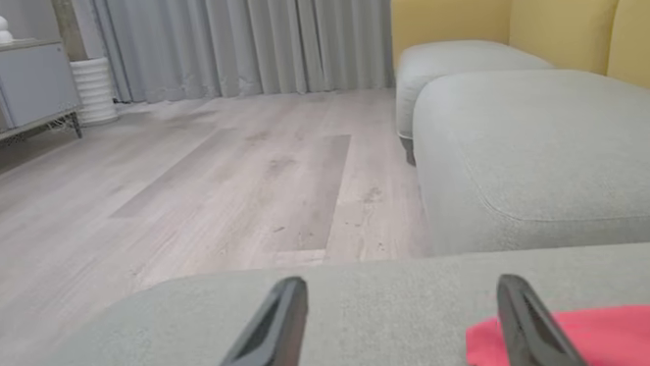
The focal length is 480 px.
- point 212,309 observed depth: 0.36 metres.
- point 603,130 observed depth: 0.70 metres.
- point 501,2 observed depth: 2.60 metres.
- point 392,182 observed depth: 1.68 metres.
